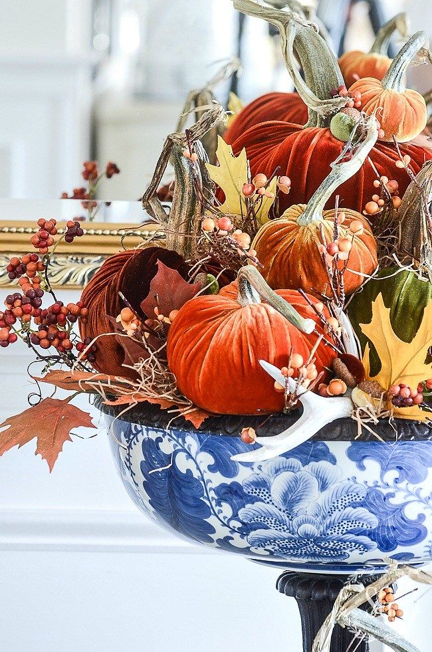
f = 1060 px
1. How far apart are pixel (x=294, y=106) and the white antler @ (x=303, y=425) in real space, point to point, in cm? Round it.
51 centimeters
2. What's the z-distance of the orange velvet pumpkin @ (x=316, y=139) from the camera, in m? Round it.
1.06 meters
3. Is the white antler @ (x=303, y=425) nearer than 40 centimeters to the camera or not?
no
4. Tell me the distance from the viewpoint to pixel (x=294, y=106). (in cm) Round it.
125 centimeters
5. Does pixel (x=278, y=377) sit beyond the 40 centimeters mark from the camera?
yes
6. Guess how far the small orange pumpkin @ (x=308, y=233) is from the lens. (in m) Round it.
0.96 meters
